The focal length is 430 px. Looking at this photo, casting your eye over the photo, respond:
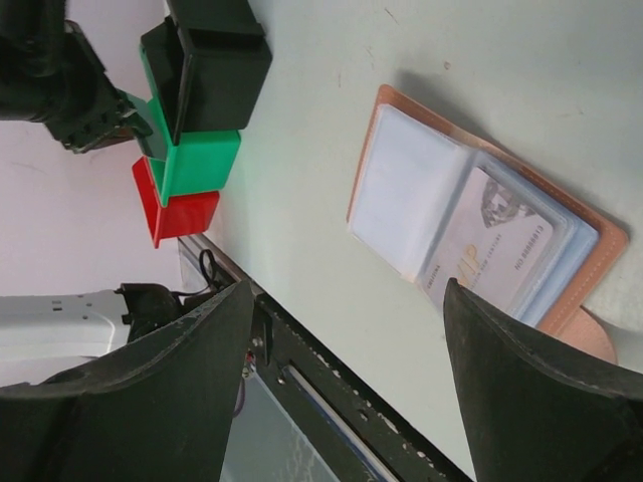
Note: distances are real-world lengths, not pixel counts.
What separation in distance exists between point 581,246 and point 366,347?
0.683 ft

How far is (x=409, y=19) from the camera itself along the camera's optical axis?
0.248 m

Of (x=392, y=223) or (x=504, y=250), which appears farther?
(x=392, y=223)

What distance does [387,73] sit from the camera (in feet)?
0.892

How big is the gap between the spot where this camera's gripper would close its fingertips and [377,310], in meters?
0.187

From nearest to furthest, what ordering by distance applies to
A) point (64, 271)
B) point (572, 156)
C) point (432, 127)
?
1. point (572, 156)
2. point (432, 127)
3. point (64, 271)

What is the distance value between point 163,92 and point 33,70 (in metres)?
0.136

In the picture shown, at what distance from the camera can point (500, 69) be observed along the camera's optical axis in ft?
0.665

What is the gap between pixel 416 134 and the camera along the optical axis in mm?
230

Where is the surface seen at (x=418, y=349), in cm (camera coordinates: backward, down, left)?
(-29.5, 7.5, -6.7)

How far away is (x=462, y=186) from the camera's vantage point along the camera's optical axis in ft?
0.731

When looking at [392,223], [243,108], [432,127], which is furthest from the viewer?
[243,108]

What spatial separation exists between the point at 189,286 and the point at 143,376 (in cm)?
78.7

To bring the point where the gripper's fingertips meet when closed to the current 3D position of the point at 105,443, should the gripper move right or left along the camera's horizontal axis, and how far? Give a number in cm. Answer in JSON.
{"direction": "left", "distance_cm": 3.9}

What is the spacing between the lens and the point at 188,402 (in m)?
0.092

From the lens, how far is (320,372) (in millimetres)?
427

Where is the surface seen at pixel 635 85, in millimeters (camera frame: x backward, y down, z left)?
(-155, -59, -120)

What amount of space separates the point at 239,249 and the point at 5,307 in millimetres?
246

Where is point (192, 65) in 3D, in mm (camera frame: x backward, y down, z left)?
(-358, -142, 104)

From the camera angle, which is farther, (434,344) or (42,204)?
(42,204)

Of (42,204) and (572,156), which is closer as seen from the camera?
(572,156)

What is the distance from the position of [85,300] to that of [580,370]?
0.509 m

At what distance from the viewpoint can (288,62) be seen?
0.375 metres

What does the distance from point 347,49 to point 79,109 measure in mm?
249

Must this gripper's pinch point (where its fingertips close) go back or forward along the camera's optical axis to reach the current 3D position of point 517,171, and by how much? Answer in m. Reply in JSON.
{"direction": "forward", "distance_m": 0.054}

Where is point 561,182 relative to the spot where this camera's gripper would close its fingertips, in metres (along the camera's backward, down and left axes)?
(-0.038, -0.043, -0.099)

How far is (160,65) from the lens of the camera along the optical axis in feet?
1.540
